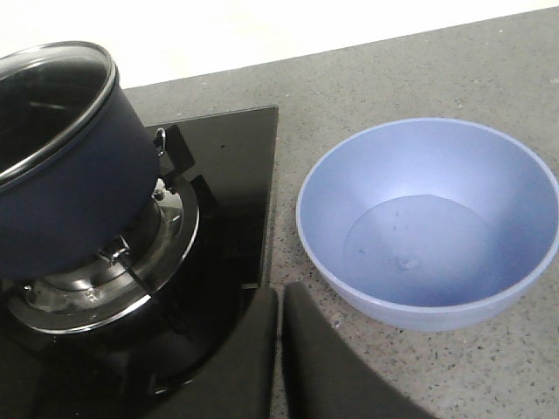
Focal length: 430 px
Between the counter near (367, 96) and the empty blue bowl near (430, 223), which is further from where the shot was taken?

The counter.

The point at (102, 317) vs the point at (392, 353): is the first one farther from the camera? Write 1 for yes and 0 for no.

1

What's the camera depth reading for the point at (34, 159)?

About 23.6 centimeters.

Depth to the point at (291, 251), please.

About 34.5 centimeters.

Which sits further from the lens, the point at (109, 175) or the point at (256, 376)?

The point at (109, 175).

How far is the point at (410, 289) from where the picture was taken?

About 29.5 centimeters.

